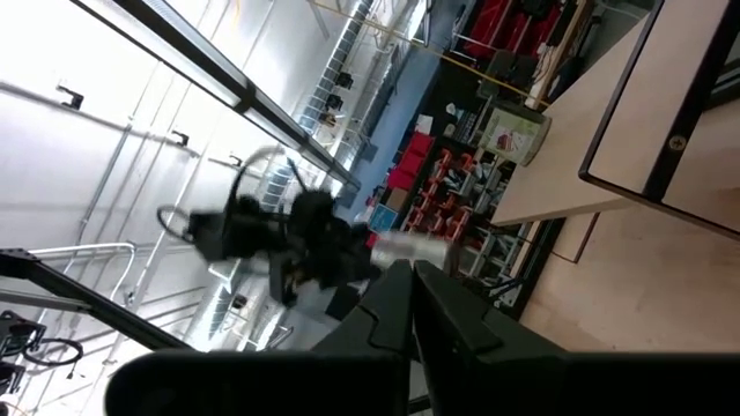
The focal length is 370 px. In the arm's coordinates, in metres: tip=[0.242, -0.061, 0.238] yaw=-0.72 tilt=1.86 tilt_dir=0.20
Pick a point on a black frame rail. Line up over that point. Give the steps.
Black frame rail: at (708, 94)
Spot straight below the gripper: right of the picture
Gap right in the picture ≈ 0.184 m (measured in the arm's xy plane; from this camera angle, the point appears left of the landing spot)
Gap up in the picture ≈ 0.067 m
Picture right, in the arm's axes = (cos(yaw), sin(yaw)) = (cos(-0.72), sin(-0.72)) = (0.752, -0.659)
Picture up, in the arm's axes = (-sin(yaw), cos(yaw)) = (0.659, 0.752)
Move = gap right × picture right + gap up × picture up = 0.184 × (0.752, -0.659) + 0.067 × (0.659, 0.752) = (0.183, -0.071) m
New position = tip + move = (0.242, -0.061) + (0.183, -0.071) = (0.425, -0.132) m
Distance to move = √(0.183² + (-0.071)²) = 0.196 m
Lined up before moving (within 0.02 m)? 0.196 ≥ 0.02, so no
